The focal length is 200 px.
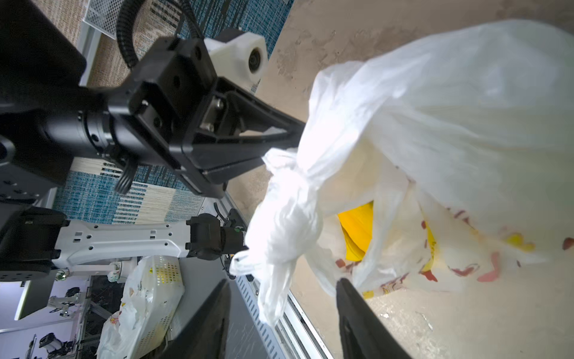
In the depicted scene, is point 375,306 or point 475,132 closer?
point 475,132

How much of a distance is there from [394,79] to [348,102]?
0.054 ft

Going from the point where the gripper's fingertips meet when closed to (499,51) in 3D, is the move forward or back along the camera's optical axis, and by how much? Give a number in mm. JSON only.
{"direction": "back", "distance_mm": 21}

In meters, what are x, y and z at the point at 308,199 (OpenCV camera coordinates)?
(0.012, 0.009, 0.095)

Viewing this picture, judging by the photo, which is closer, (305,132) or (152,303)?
(305,132)

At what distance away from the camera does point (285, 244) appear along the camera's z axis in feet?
0.338

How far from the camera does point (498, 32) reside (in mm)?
73

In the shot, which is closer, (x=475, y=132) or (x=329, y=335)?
(x=475, y=132)

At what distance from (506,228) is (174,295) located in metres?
0.848

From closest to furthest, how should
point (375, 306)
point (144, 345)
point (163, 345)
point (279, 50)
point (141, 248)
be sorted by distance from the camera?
point (375, 306) < point (141, 248) < point (279, 50) < point (144, 345) < point (163, 345)

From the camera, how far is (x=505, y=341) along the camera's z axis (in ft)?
0.662

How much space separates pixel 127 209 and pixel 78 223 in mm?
353

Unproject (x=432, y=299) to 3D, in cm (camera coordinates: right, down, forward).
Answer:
(18.3, 14.0, 24.7)

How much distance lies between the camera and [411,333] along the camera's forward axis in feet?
0.836

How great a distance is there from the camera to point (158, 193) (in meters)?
0.693

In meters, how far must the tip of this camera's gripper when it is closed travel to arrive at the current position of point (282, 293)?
0.018

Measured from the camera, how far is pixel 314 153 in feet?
0.291

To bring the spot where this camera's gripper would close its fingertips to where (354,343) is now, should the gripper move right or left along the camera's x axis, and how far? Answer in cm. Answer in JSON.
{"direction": "right", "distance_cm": 2.7}

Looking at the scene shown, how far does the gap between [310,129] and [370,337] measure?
0.076 m

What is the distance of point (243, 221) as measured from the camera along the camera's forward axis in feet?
1.843

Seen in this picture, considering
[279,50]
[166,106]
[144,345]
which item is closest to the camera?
[166,106]

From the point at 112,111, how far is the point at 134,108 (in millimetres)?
11

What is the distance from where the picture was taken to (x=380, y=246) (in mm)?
129

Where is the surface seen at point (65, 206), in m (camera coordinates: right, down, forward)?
(-0.613, 0.076, 0.566)

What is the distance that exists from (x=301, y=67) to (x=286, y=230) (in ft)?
1.670

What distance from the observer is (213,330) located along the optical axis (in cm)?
7.3

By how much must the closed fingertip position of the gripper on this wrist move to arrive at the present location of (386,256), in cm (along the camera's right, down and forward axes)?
(6.8, -0.2, 3.8)
